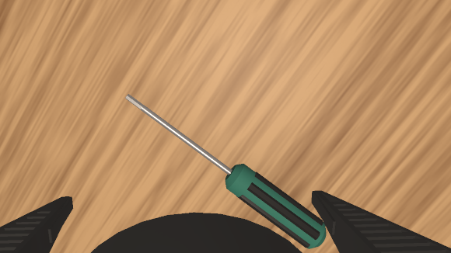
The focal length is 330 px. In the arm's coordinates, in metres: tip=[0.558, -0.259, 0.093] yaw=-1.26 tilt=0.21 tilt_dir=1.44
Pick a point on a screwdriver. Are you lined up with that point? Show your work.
Screwdriver: pixel (258, 193)
Where the gripper would land: (207, 164)
Offset right in the image: about 0.027 m
Offset up in the image: about -0.007 m
Image right, in the arm's axes = (cos(yaw), sin(yaw)) = (cos(-1.26), sin(-1.26)) = (0.306, -0.952)
Image up, in the arm's axes = (-sin(yaw), cos(yaw)) = (0.952, 0.306)
Move = offset right * image right + offset up * image up = 0.027 * (0.306, -0.952) + (-0.007) * (0.952, 0.306) = (0.002, -0.028) m
New position = tip + move = (0.558, -0.259) + (0.002, -0.028) = (0.560, -0.287) m
Distance to move = sqrt(0.002^2 + (-0.028)^2) = 0.028 m
Lined up (within 0.02 m)? 0.028 >= 0.02, so no
